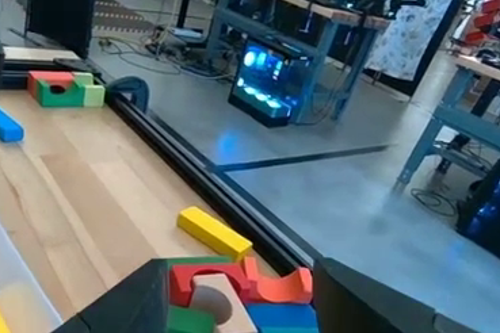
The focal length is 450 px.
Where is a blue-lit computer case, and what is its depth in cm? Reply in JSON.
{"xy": [273, 64], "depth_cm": 356.3}
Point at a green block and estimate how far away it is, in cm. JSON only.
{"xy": [189, 321], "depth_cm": 33.1}
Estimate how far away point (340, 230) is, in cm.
236.7
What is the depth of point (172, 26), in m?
4.64
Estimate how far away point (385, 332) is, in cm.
7.4
